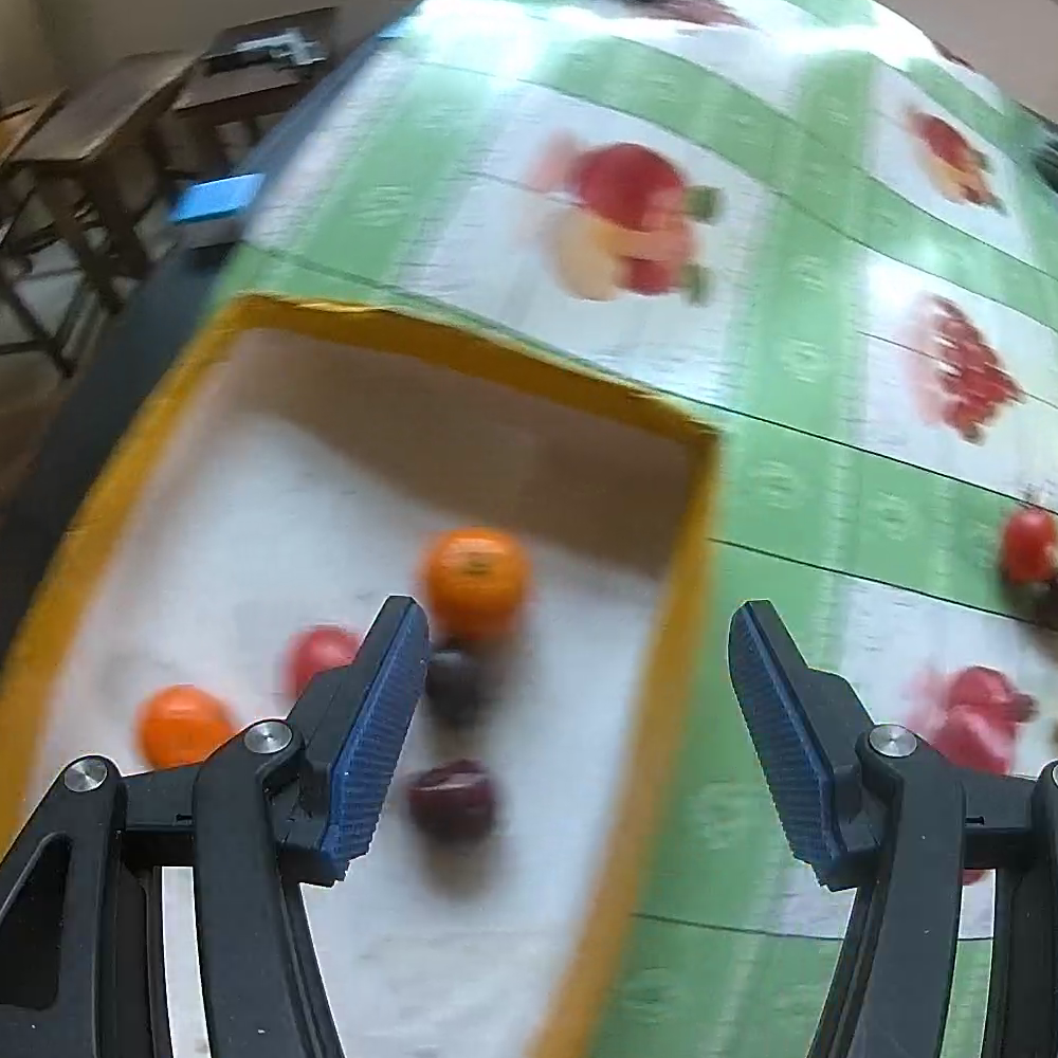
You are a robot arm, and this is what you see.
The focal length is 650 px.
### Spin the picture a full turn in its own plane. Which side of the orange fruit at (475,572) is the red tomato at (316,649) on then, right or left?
left

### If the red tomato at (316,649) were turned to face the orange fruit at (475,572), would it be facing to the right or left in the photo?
right

